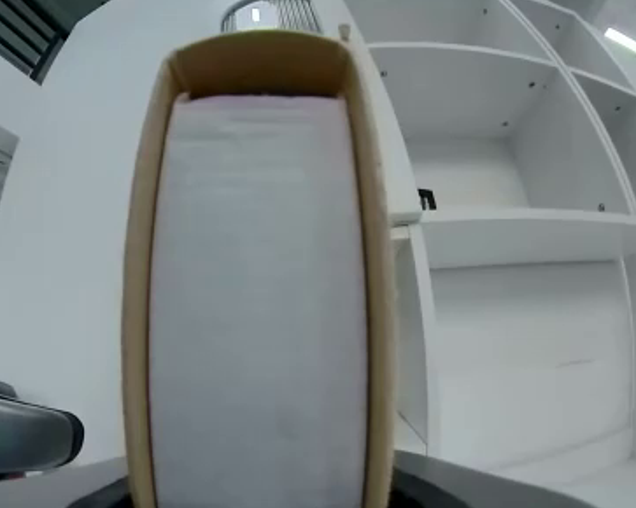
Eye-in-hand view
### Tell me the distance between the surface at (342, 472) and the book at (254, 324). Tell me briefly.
Approximately 1.6 in.

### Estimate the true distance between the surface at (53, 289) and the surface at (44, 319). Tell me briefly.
4.2 in

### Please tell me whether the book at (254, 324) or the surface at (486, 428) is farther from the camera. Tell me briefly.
The surface at (486, 428), I'd say.

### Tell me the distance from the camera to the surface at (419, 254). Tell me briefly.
The depth is 11.6 in.

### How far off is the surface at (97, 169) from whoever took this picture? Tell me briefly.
27.9 in or so.

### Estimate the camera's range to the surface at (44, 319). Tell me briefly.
22.4 in.

